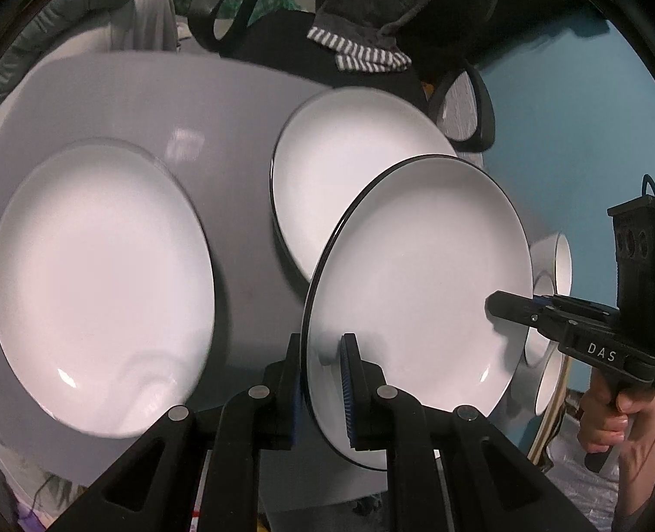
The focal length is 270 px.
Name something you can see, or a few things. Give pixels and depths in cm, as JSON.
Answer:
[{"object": "plate", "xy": [422, 283], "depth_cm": 14.8}]

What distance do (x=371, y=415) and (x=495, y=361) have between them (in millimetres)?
148

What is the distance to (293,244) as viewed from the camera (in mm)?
151

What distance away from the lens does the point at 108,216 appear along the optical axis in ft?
0.390

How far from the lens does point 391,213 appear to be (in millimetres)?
129

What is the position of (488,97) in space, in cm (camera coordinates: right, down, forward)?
(35.5, -37.2, 41.6)

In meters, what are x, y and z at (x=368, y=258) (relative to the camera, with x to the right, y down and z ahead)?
(0.020, -0.004, 0.127)

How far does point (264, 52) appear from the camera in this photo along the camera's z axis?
381 millimetres

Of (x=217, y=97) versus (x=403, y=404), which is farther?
(x=217, y=97)

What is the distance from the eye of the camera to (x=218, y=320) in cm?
15.9

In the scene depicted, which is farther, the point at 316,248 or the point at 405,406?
the point at 316,248

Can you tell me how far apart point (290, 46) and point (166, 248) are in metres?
0.514

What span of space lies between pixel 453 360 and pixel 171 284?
0.191 m

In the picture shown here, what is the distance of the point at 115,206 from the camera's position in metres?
0.119

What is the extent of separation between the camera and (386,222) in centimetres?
12.9

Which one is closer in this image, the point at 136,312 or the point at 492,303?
the point at 136,312

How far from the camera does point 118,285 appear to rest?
0.127 m

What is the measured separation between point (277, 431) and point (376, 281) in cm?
8.8
